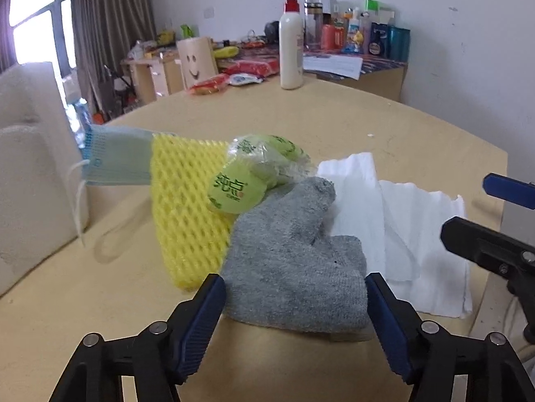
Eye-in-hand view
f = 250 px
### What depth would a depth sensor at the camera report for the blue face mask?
About 0.141 meters

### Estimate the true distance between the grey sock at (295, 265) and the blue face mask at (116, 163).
About 0.140 meters

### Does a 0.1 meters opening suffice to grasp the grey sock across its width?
Yes

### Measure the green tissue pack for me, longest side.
About 0.064 meters

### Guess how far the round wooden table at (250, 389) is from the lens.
About 0.098 meters

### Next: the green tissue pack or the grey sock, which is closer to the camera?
The grey sock

